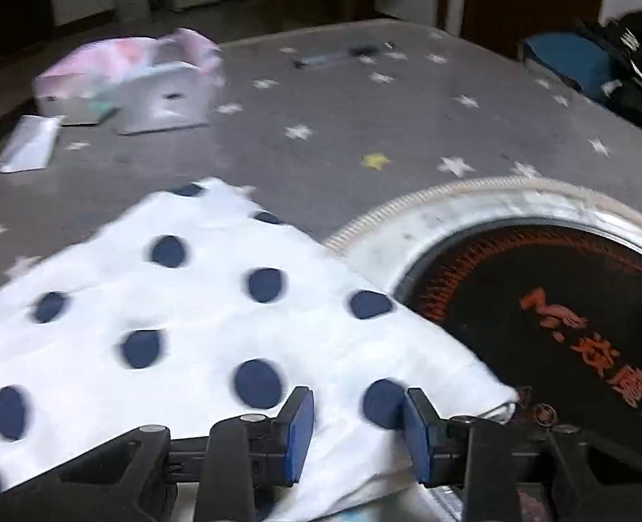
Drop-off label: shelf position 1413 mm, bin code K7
Quick one: the spot at 174,38 or the spot at 219,30, which is farther out from the camera?
=> The spot at 219,30
What is the depth value of the round black cooktop @ 593,354?
=> 21 cm
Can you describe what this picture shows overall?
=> A white cloth with dark spots lies on a grey, star-patterned surface, with black gripper jaws at the bottom of the view. To the right is a round black surface with red markings and a pale rim. Small pink-and-white items and a white piece of paper or similar material sit toward the back left.
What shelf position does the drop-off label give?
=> 1413 mm
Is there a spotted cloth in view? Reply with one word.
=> Yes
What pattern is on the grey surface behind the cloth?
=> Scattered stars, mostly white
